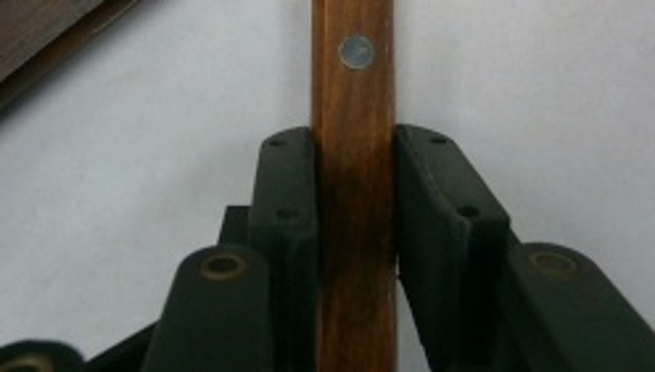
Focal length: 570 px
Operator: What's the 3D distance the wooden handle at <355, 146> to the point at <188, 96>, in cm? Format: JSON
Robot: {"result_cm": 3.8}
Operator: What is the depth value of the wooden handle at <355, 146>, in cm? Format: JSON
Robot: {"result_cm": 8.8}
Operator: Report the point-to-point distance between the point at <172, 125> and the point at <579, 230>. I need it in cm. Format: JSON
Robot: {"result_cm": 8.0}
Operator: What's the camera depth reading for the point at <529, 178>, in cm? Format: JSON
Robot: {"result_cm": 11.0}
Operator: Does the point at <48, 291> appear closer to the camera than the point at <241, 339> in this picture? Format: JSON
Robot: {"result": false}
